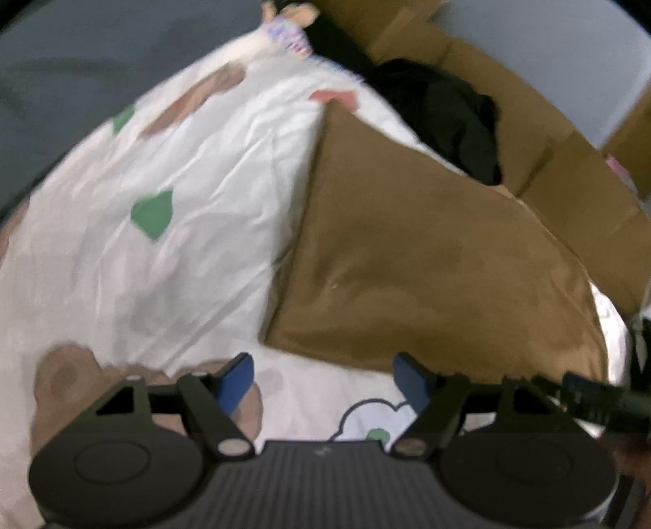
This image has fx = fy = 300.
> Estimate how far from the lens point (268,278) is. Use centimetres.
roughly 26.6cm
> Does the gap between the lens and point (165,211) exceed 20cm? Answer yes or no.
yes
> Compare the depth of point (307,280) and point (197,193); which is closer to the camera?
point (307,280)
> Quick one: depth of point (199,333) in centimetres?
roughly 22.8cm
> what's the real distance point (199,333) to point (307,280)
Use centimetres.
roughly 10.1cm
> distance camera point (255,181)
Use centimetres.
roughly 32.2cm
